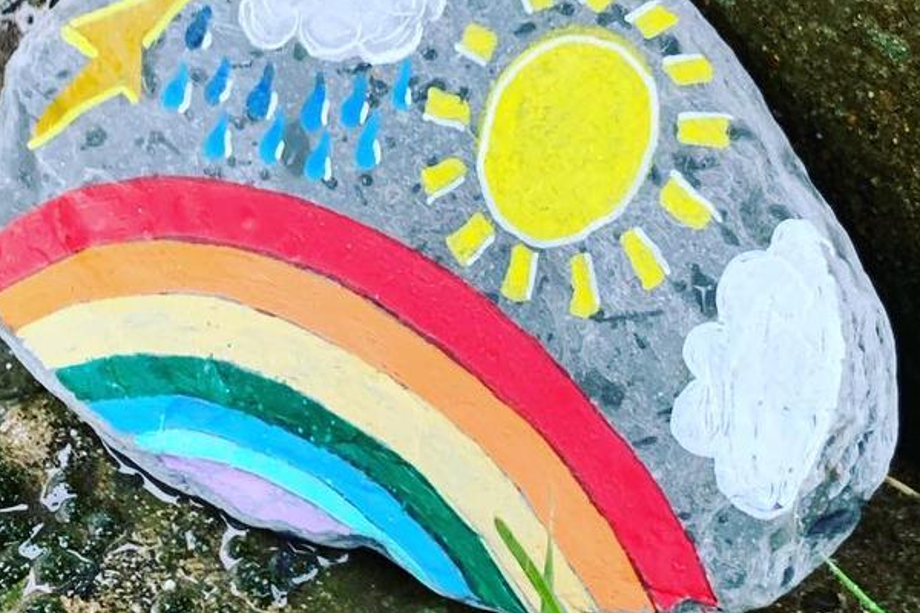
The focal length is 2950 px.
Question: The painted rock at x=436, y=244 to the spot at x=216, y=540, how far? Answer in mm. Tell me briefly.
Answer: I'd say 47 millimeters.

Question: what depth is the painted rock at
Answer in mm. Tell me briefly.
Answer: The camera is 326 millimeters from the painted rock.

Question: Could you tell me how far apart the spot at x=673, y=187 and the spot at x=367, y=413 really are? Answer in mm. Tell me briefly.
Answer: About 44 millimeters.

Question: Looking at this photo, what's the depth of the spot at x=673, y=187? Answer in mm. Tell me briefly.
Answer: About 318 millimeters.

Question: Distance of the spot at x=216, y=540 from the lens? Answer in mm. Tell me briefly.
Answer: Maybe 345 millimeters.

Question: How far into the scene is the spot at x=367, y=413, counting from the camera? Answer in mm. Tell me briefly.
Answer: The spot at x=367, y=413 sits about 333 millimeters away.

